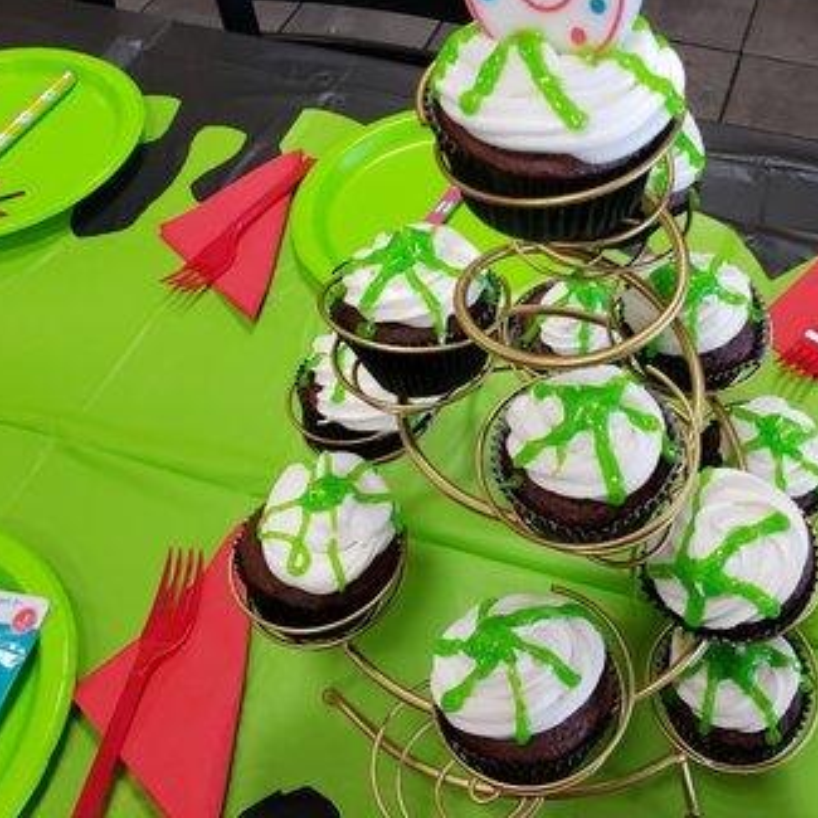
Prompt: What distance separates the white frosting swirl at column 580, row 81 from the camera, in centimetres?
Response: 46.7 centimetres.

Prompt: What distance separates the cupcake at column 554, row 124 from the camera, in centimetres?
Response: 46.5 centimetres.

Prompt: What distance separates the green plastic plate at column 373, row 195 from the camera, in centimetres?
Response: 78.8 centimetres.

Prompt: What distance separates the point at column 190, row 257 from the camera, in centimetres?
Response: 75.9 centimetres.

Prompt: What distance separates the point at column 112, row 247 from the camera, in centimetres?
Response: 77.5 centimetres.

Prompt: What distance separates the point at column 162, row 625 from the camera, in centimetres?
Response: 62.6 centimetres.

